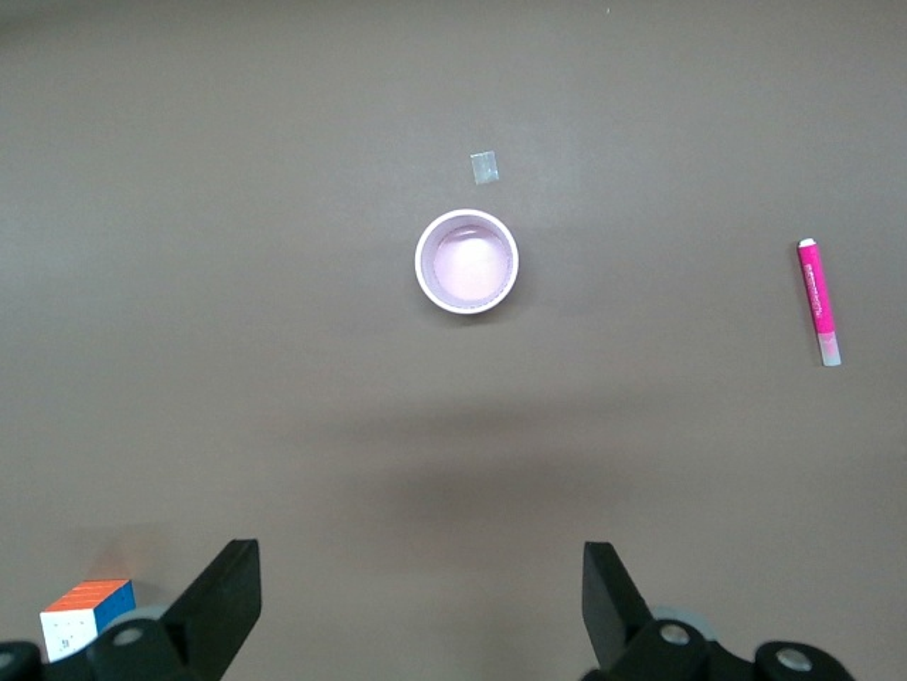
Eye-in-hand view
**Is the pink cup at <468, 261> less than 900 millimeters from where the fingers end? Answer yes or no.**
Yes

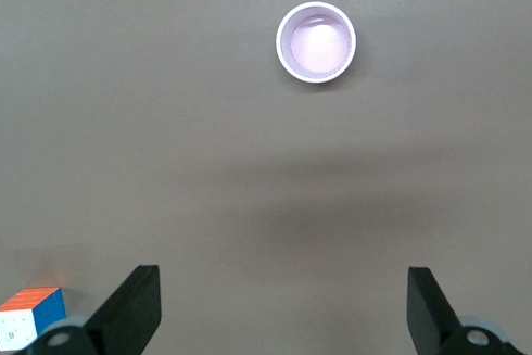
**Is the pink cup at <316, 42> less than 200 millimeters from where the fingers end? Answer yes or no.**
No

